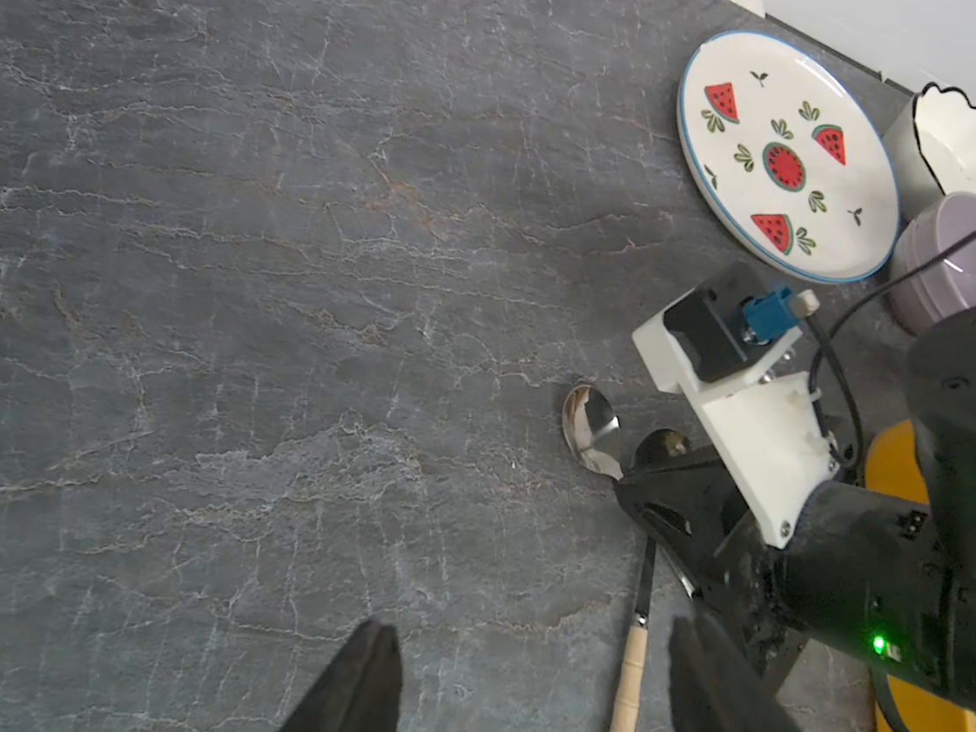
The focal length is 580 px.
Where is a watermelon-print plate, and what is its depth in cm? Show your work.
Location: (785, 155)
Edges: (696, 51), (878, 268)
Span in pixels = √((878 - 696)² + (268 - 51)²) = 283 px
True span ≈ 20.4 cm
Depth = focal length · true span / span in pixels = 580 · 20.4 / 283 = 41.8 cm
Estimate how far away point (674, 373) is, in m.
0.228
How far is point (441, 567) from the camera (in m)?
0.274
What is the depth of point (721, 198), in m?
0.412
